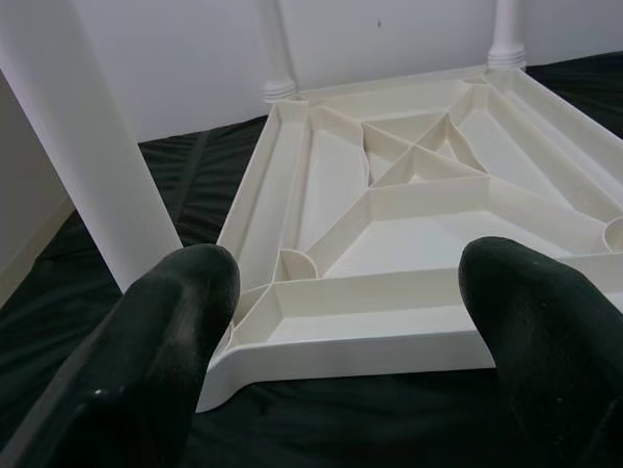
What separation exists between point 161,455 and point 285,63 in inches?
24.43

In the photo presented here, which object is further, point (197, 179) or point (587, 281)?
point (197, 179)

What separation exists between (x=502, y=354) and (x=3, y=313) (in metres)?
0.44

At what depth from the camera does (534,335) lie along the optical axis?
0.07m

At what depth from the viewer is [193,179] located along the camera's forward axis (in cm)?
54.0

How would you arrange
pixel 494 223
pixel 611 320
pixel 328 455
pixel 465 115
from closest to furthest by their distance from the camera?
pixel 611 320 < pixel 328 455 < pixel 494 223 < pixel 465 115

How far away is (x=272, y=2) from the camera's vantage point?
575 millimetres

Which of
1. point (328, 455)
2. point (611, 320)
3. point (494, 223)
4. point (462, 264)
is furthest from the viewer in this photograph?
point (494, 223)

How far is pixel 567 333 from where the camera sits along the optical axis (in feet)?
0.21

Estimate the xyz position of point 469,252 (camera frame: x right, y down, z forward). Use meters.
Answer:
(0.036, 0.004, 0.096)

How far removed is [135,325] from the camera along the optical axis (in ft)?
0.21

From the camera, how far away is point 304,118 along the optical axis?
579 mm

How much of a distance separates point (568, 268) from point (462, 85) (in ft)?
1.72

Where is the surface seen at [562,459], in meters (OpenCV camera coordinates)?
(0.040, 0.035, 0.067)

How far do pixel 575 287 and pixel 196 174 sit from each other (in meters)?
0.53

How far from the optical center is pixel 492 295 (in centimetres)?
8.7

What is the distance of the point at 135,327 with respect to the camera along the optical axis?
0.211 ft

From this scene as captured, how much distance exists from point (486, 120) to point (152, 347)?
49.4 centimetres

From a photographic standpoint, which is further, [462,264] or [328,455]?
[328,455]

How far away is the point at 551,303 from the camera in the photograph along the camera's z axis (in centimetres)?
6.9

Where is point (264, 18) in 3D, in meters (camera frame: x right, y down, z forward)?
(-0.066, -0.300, 0.584)

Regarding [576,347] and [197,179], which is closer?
[576,347]
